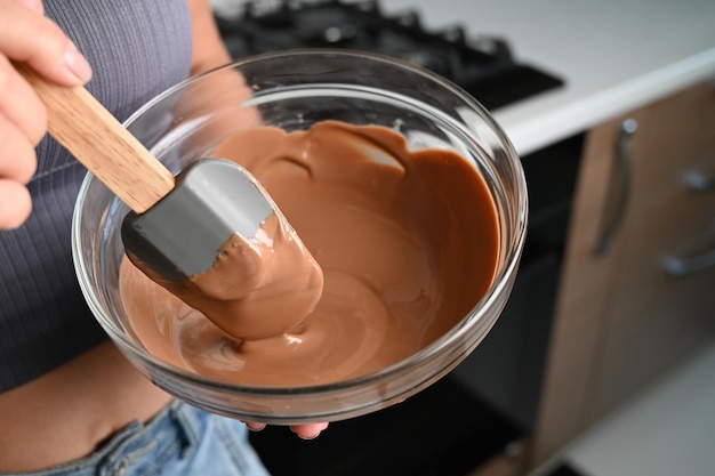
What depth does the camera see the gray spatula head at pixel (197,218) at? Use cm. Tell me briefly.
51.8 cm.
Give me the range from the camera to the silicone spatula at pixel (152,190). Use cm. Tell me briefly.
Roughly 50.8 cm.
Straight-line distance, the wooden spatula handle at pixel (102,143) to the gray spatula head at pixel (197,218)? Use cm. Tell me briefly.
Close to 5.6 cm.
